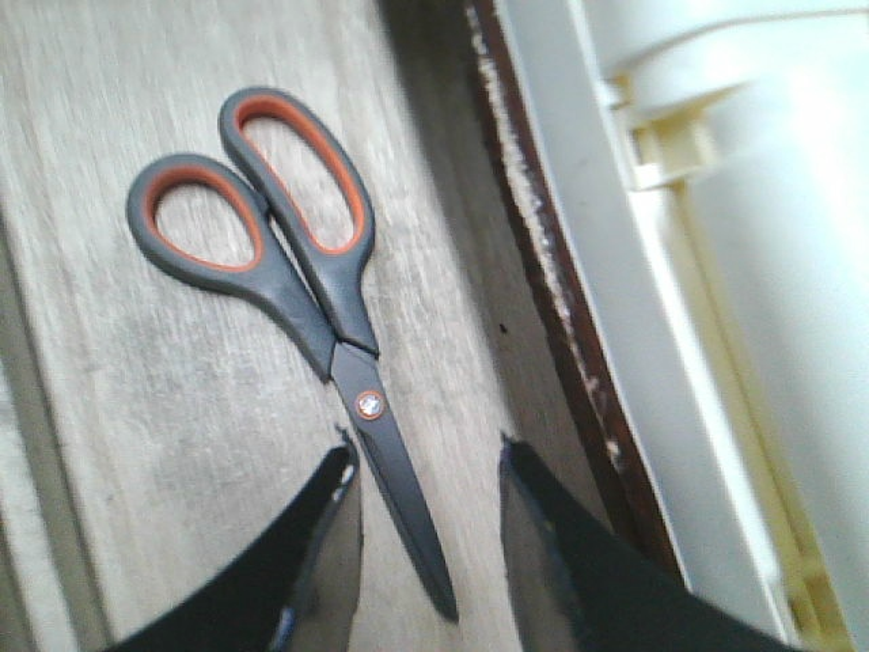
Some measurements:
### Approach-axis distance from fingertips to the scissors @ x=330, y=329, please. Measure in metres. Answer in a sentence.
Measured along the approach axis, the fingertips are short of the scissors @ x=330, y=329 by 0.119 metres.

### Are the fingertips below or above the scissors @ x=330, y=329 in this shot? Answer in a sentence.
The fingertips appear below the scissors @ x=330, y=329 in the shot.

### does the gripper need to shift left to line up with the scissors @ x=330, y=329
yes

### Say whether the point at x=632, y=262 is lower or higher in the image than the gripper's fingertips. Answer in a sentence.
In the image, the point at x=632, y=262 appears higher than the gripper's fingertips.

